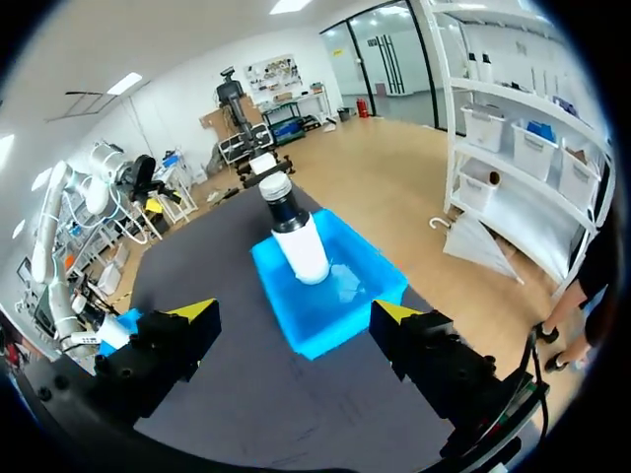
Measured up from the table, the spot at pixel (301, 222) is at 5.2 inches.
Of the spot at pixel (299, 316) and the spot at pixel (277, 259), the spot at pixel (299, 316) is lower.
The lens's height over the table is 12.2 inches.
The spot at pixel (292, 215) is 5.8 inches above the table.
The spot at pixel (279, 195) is 7.2 inches above the table.
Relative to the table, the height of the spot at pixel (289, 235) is 4.8 inches.
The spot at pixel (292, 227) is 5.2 inches above the table.
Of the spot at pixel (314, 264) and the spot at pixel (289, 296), the spot at pixel (314, 264) is higher.
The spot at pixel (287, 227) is 5.3 inches above the table.
